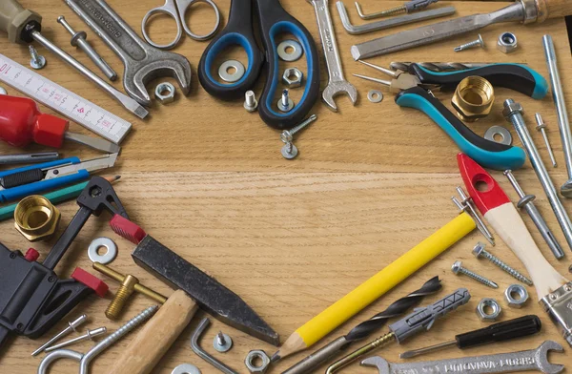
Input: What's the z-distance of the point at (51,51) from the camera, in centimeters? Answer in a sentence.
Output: The estimated depth of the point at (51,51) from the camera is 65.1 cm.
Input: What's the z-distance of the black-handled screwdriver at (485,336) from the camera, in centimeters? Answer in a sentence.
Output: The estimated depth of the black-handled screwdriver at (485,336) from the camera is 55.5 cm.
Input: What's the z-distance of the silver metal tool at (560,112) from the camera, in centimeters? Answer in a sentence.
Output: The estimated depth of the silver metal tool at (560,112) from the camera is 63.1 cm.
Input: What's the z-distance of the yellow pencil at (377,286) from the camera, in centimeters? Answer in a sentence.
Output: The estimated depth of the yellow pencil at (377,286) from the camera is 56.8 cm.
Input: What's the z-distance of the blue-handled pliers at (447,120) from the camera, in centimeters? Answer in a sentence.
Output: The estimated depth of the blue-handled pliers at (447,120) from the camera is 61.4 cm.
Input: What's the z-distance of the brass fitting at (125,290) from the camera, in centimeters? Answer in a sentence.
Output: The estimated depth of the brass fitting at (125,290) from the camera is 56.4 cm.
